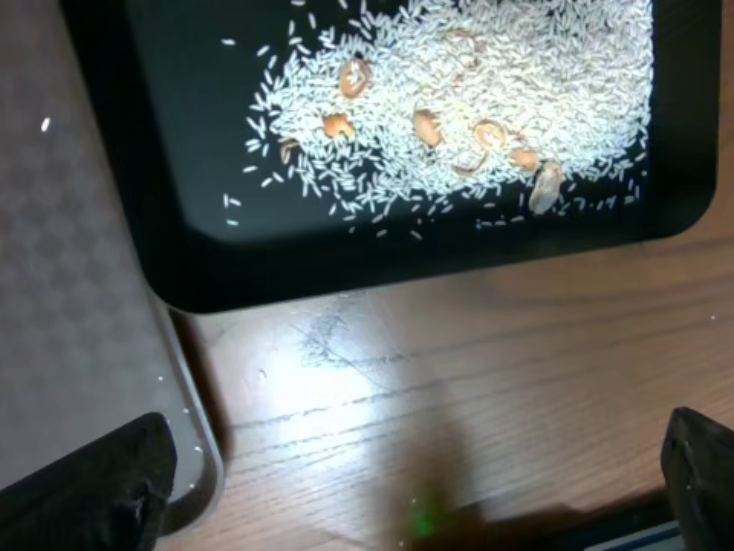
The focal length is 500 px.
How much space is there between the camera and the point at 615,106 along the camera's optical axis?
24.9 centimetres

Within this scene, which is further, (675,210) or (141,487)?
(675,210)

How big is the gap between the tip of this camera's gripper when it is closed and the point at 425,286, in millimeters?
190

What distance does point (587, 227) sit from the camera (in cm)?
26.4

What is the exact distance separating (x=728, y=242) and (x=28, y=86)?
38.1 cm

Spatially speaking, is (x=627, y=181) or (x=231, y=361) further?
(x=231, y=361)

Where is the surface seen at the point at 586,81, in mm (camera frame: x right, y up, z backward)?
(113, 100, -246)

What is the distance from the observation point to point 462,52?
24.1cm

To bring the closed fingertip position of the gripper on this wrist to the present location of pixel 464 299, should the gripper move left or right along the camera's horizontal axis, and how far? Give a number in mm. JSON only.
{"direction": "right", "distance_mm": 48}

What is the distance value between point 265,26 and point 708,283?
11.30 inches

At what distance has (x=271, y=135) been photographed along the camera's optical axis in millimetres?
252

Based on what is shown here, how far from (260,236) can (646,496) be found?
0.31 metres

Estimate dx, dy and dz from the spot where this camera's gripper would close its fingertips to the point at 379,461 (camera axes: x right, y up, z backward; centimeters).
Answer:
(0.1, -8.2, -21.7)

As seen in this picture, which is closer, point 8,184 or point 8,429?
point 8,184

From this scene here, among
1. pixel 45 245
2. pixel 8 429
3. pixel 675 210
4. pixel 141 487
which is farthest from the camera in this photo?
pixel 8 429

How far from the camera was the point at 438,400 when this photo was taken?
11.82 inches

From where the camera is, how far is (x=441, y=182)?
0.26m

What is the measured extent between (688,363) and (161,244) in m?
0.32

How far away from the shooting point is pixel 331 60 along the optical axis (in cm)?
24.3

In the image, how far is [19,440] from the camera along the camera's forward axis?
0.971ft

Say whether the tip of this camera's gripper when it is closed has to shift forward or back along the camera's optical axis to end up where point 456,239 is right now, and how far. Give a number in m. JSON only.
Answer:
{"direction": "forward", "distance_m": 0.174}

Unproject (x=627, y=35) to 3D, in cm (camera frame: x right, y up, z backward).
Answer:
(13.3, 12.2, -24.0)

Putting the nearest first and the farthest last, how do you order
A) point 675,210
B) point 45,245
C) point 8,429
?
point 675,210
point 45,245
point 8,429

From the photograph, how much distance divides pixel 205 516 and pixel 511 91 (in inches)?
11.69

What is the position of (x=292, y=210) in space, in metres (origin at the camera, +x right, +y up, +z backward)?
(-0.038, 0.034, -0.264)

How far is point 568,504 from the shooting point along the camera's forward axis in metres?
0.33

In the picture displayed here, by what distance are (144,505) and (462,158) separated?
8.42 inches
